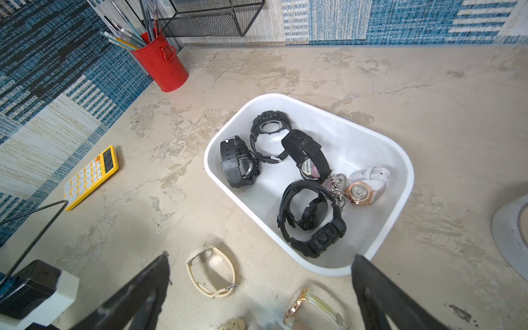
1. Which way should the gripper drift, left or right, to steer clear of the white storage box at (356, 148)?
left
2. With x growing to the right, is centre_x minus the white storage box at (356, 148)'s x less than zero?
yes
